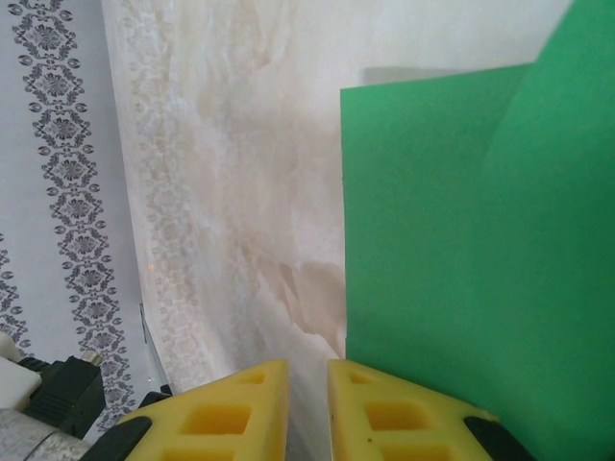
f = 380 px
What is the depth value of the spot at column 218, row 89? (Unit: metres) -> Looks like 0.155 m.
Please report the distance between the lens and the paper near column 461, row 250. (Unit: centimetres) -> 6.5 cm.
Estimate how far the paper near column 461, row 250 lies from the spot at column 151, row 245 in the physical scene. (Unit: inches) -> It's about 15.4 in.
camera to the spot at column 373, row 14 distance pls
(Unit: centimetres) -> The camera is 7.4 cm from the spot at column 373, row 14.
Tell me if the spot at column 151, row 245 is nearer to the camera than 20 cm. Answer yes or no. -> No.
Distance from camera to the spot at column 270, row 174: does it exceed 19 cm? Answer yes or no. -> No.
